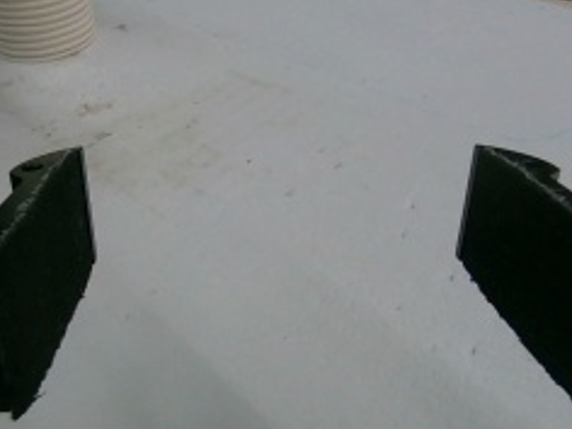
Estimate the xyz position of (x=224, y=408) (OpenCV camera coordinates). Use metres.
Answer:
(-0.020, 0.062, 0.168)

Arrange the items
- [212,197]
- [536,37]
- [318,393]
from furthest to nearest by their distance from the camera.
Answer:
[536,37] → [212,197] → [318,393]

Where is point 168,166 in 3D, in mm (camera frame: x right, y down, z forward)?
(-59, -24, 259)

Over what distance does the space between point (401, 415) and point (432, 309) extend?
46 mm

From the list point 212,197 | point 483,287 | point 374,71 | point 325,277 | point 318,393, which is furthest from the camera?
point 374,71

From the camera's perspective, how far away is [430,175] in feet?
0.854

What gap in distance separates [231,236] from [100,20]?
258 millimetres

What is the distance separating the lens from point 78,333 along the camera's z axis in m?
0.186

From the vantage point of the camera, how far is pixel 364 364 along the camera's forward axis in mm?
183

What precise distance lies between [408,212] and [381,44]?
0.170 meters

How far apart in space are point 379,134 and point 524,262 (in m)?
0.193

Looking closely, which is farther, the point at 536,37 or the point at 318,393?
the point at 536,37

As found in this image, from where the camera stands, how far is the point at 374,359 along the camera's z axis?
0.184 metres

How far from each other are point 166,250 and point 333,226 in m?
0.073

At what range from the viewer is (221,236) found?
225 mm

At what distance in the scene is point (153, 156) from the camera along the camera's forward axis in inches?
10.42

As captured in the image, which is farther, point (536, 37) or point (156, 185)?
point (536, 37)

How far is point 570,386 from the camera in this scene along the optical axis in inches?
3.46

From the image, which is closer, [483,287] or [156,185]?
[483,287]

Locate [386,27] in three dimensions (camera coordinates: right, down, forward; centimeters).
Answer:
(7.1, -13.4, 38.6)

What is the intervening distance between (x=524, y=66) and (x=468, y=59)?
0.033 meters

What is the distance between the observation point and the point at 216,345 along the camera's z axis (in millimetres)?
185

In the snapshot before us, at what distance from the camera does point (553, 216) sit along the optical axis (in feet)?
0.299
